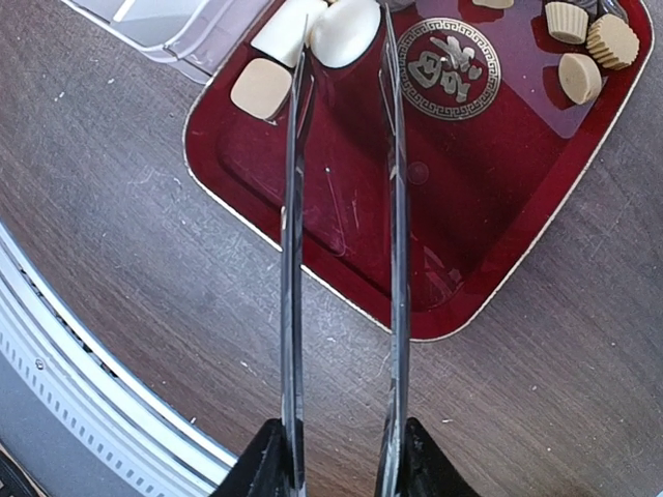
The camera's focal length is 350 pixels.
<question>The surface at 48,141 is less than 10 cm from camera, true? Yes or no?</question>
<answer>no</answer>
<question>The surface at 71,289 — depth?</question>
<answer>20.1 cm, roughly.</answer>
<question>Compute the depth of the surface at 425,76 in camera coordinates.</question>
<answer>I'd say 15.3 cm.</answer>
<question>From the surface at 71,289, how far is the surface at 48,141?</question>
<answer>~10.8 cm</answer>
<question>How far away does the surface at 420,179 sit from the point where this was shot?</question>
<answer>About 16.3 cm.</answer>
<question>Between the surface at 420,179 and the surface at 425,76, how far is it?</question>
<answer>They're about 5.2 cm apart.</answer>
<question>In terms of distance to the camera, which is greater: the surface at 521,231 or the surface at 53,136?</question>
<answer>I think the surface at 53,136.</answer>
